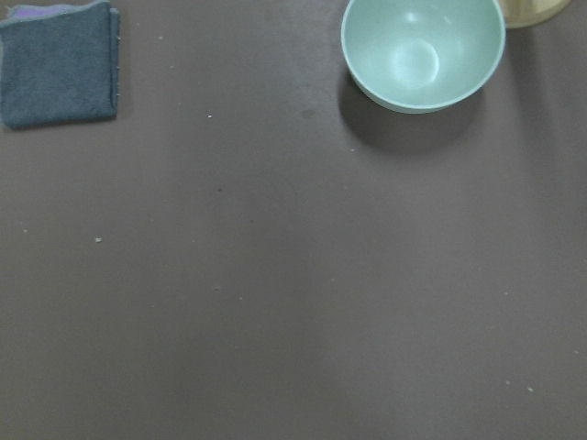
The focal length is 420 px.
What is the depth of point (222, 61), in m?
0.427
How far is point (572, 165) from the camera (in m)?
0.384
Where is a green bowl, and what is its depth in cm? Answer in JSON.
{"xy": [422, 50], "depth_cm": 40.1}
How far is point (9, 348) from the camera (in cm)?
40.7
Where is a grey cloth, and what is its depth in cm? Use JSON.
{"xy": [56, 65], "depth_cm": 43.2}
